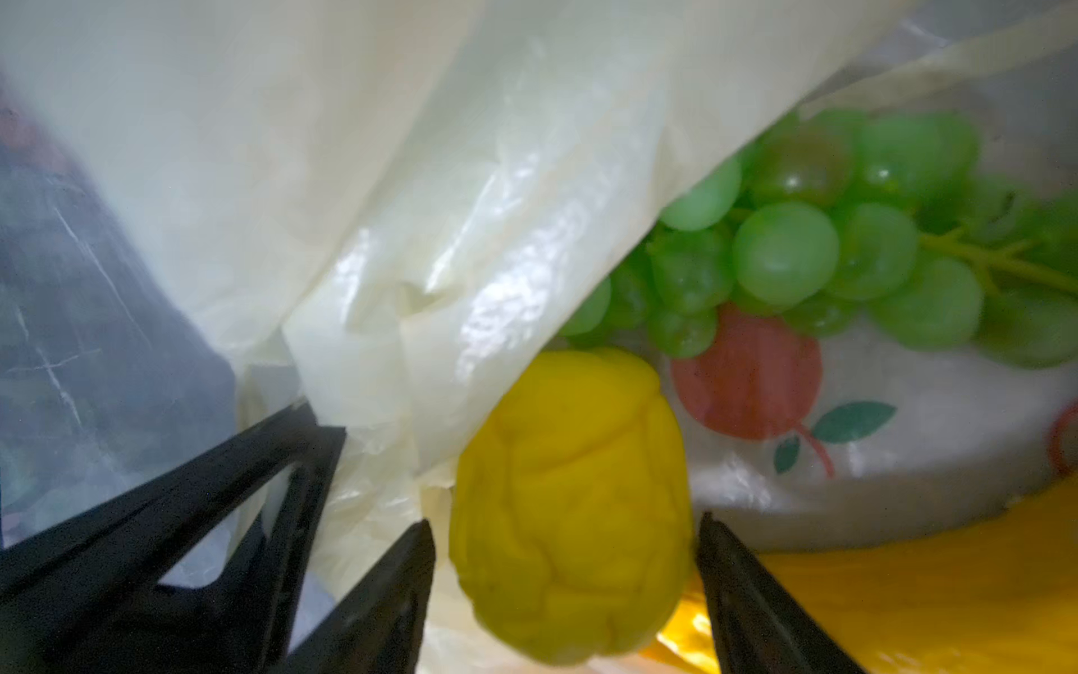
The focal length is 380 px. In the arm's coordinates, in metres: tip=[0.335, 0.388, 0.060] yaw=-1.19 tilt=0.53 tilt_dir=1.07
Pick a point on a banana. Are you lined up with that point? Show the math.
Banana: at (933, 588)
Where the gripper would land: (556, 542)
Error right in the picture ≈ 0.087 m
Error up in the picture ≈ -0.010 m
Picture right, in the arm's axes = (cos(yaw), sin(yaw)) = (cos(-1.19), sin(-1.19)) = (0.372, -0.928)
Picture up, in the arm's axes = (-sin(yaw), cos(yaw)) = (0.928, 0.372)
Move = error right × picture right + error up × picture up = 0.087 × (0.372, -0.928) + (-0.010) × (0.928, 0.372) = (0.023, -0.084) m
Target = tip + move = (0.335, 0.388) + (0.023, -0.084) = (0.358, 0.304) m
Length of the move = √(0.023² + (-0.084)²) = 0.087 m
Lined up (within 0.02 m)? 0.087 ≥ 0.02, so no
